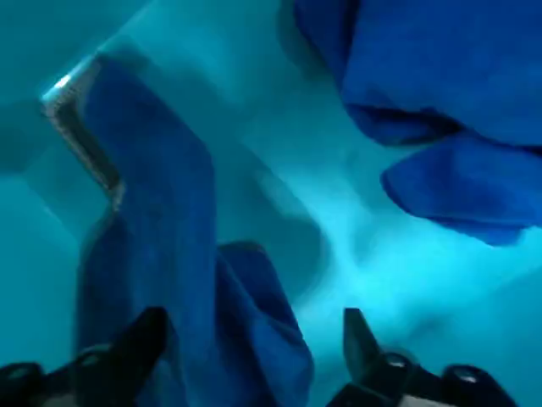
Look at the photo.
How far off is the spot at pixel (285, 343) from whoever took this picture, in mm?
130 mm
How far is the spot at pixel (283, 360) from where the picture was taken, in mm?
128 mm
Calculate the distance from the spot at pixel (283, 360) to the spot at pixel (191, 161). I need it in mm.
85 mm
Give me the range from the camera to the spot at pixel (191, 161). I need it in mm.
126 mm
